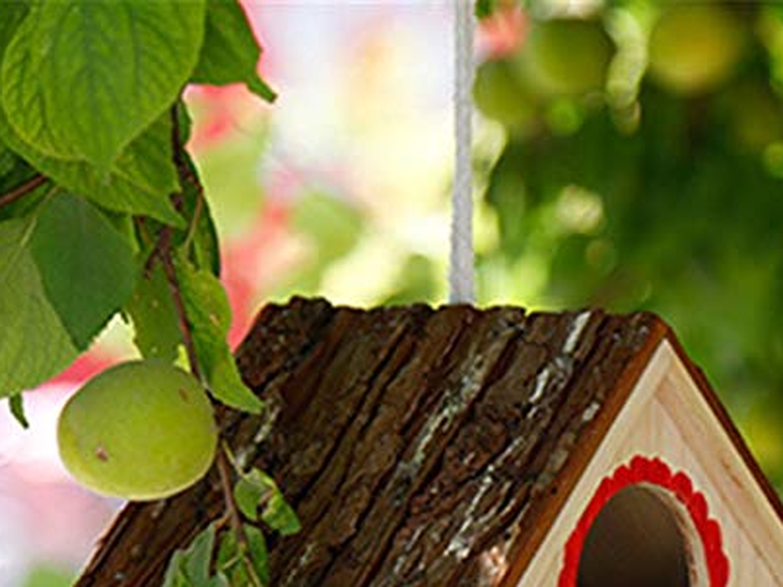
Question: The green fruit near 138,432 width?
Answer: 1.4 in.

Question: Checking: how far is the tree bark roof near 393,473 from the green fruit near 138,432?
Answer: 4.2 in.

